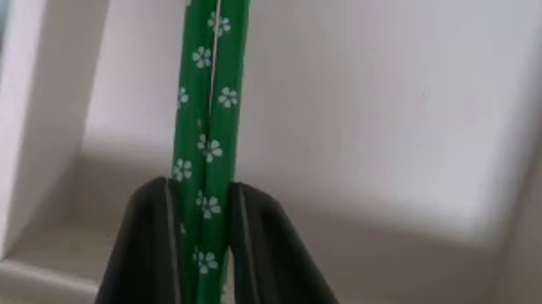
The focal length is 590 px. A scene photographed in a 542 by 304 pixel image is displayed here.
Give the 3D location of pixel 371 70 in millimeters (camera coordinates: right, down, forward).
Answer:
(69, -57, 454)

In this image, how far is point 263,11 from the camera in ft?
1.462

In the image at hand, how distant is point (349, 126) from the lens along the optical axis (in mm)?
454

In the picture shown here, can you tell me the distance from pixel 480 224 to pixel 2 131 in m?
0.342

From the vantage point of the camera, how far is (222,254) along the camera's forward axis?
0.501 feet

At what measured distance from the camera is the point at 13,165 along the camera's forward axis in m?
0.314

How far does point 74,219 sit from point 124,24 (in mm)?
151

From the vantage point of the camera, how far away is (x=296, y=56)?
450mm

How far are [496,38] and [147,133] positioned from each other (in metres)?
0.256

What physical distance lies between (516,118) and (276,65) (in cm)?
17.1

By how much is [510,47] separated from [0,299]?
0.381 metres

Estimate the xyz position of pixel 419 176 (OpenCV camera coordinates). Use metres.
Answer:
(0.106, 0.020, 0.458)

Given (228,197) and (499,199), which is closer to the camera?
(228,197)

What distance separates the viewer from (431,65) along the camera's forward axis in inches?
17.94

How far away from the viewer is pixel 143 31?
16.95 inches

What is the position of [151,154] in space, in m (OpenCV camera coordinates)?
(-0.092, 0.002, 0.440)

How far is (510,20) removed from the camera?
456mm

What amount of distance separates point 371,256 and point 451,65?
150 mm

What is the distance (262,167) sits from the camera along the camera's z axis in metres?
0.452

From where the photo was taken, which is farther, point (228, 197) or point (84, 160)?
point (84, 160)
